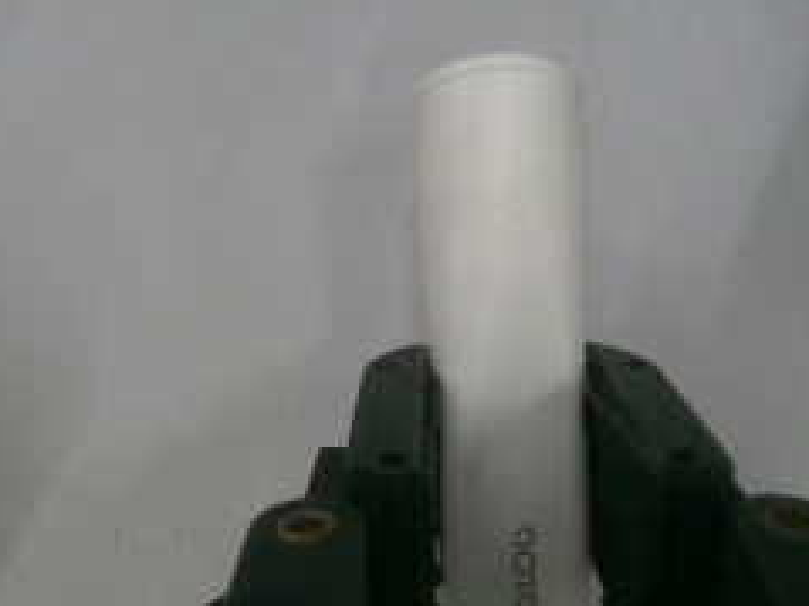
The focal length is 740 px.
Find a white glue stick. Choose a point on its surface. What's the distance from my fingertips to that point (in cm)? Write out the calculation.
Where the fingertips would meet: pixel (490, 414), depth ~ 11.4 cm
White glue stick: pixel (506, 265), depth ~ 8.2 cm
Ahead = object depth - fingertip depth = 8.2 - 11.4 = -3.2 cm
Right of the fingertips ~ -0.1 cm
Down from the fingertips ~ -1.9 cm
Distance = sqrt(ahead**2 + right**2 + down**2) = sqrt((-3.2)**2 + (-0.1)**2 + (-1.9)**2) = 3.7 cm
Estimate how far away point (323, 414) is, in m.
0.117
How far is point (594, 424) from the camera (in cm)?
8.4
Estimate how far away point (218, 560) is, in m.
0.113
